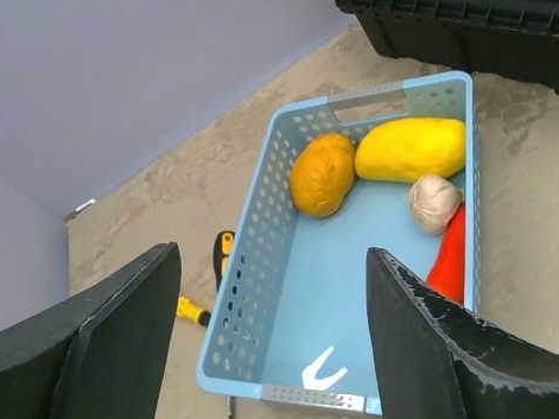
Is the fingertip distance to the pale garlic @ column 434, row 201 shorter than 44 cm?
yes
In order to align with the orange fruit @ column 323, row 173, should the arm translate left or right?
right
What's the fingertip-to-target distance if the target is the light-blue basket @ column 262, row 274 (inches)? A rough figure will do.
14 in
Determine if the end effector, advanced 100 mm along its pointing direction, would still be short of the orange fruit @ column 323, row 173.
yes
